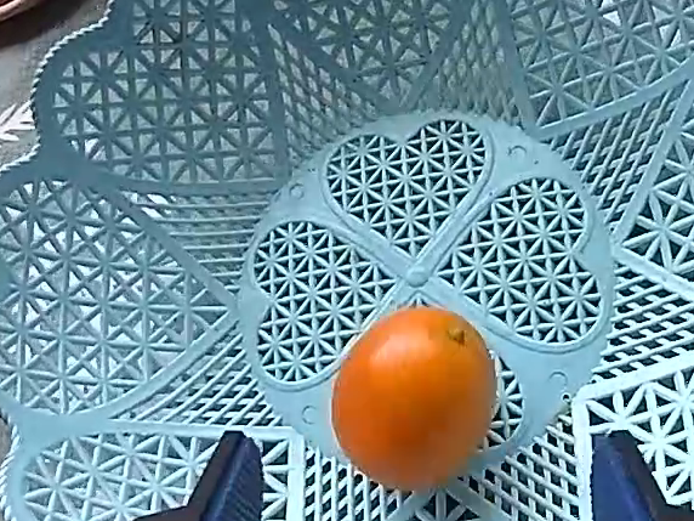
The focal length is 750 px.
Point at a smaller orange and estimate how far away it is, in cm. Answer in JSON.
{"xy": [413, 396], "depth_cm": 14.8}
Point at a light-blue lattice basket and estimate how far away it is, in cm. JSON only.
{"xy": [672, 74], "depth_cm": 19.0}
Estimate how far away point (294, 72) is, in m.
0.224
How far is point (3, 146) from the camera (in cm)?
25.7
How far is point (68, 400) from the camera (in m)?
0.171
